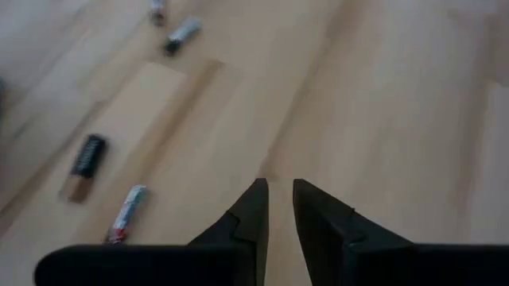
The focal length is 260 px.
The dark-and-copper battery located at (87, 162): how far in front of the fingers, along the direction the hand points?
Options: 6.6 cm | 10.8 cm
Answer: 6.6 cm
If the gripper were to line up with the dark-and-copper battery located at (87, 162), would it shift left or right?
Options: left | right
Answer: left
